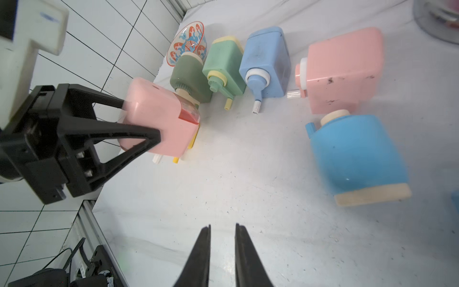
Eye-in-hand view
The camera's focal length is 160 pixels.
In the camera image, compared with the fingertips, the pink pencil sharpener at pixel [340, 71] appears higher.
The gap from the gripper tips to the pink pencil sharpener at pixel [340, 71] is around 0.178m.
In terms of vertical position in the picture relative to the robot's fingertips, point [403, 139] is further up.
